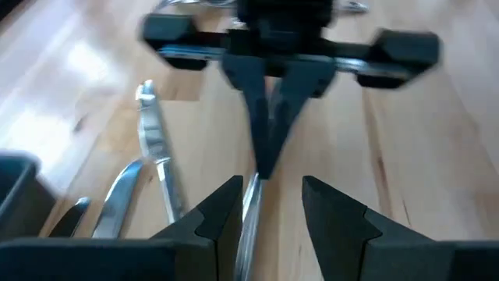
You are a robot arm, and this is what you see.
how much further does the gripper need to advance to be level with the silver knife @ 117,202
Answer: Along the gripper's pointing direction, the silver knife @ 117,202 lies ahead of the fingertips by 3.0 in.
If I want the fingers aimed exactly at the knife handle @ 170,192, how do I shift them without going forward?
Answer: You point straight at the knife handle @ 170,192 after moving 3.0 in to the left and 2.1 in down.
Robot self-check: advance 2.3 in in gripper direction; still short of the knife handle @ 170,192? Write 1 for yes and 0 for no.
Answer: 1
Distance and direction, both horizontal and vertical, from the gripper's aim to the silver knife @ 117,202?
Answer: Aiming the tool tip at the silver knife @ 117,202 without moving forward requires 4.7 in to the left and 2.3 in down.
